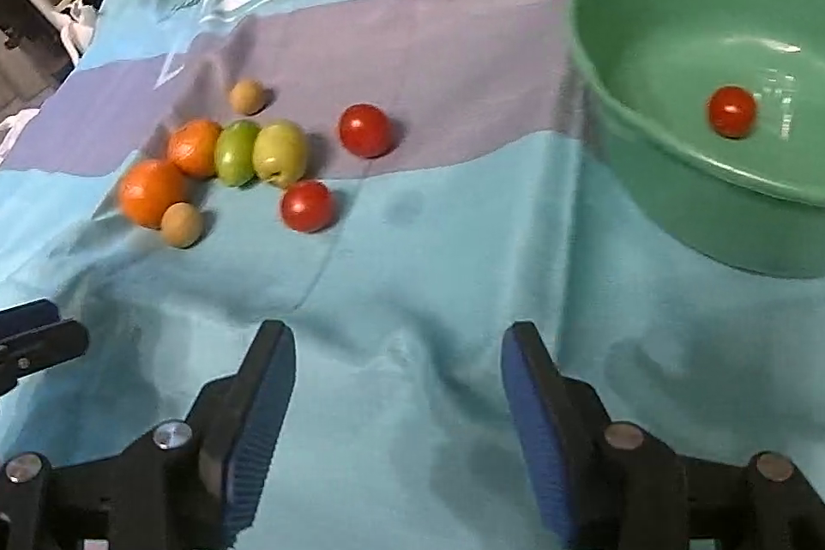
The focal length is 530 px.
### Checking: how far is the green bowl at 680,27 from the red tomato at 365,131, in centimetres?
19.9 cm

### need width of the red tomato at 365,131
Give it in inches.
1.2 in

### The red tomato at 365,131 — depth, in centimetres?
29.2 cm

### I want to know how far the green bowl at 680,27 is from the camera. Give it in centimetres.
27.3 cm

